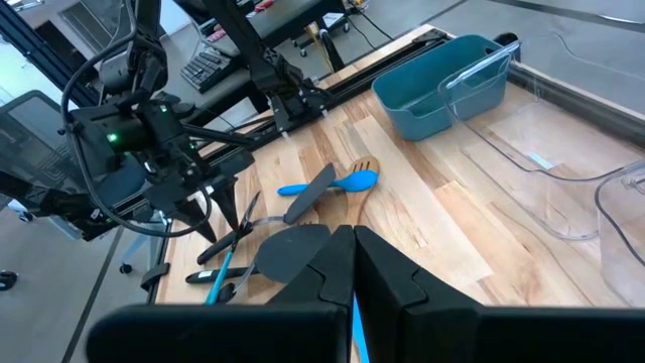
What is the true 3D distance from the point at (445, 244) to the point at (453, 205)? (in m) About 0.06m
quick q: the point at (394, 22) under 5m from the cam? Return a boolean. True
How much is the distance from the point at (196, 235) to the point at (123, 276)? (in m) About 1.99m
